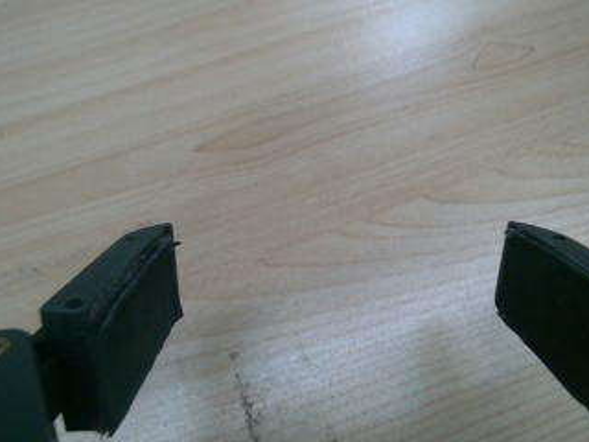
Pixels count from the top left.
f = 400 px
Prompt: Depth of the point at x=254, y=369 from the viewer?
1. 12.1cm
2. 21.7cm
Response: 1.

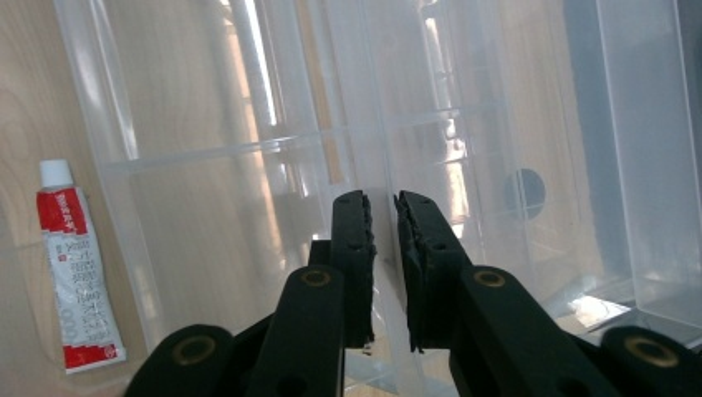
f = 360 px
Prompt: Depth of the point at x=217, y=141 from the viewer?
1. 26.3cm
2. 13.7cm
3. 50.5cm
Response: 1.

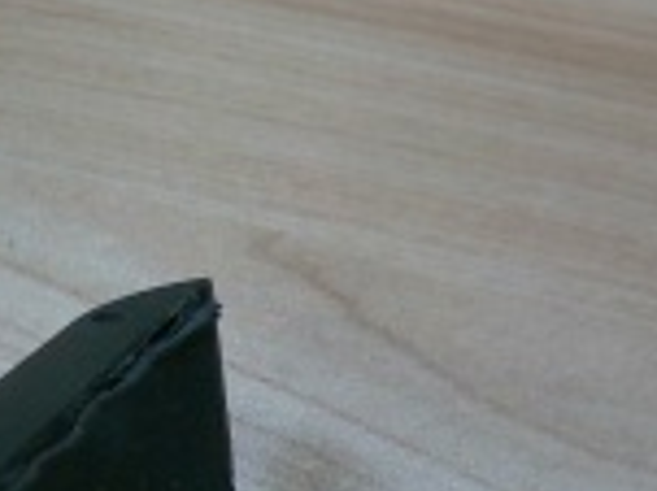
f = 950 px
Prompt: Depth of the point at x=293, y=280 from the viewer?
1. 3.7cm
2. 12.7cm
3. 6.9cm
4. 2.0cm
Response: 2.

